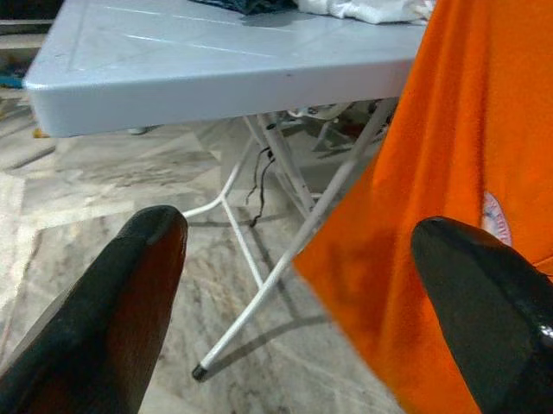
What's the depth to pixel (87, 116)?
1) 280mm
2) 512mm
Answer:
1)
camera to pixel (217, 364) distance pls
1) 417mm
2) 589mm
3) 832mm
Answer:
3)
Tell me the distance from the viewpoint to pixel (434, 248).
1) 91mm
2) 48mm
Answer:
1)
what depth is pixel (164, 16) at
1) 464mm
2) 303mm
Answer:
1)
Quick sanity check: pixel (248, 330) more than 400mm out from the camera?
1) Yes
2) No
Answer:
1)
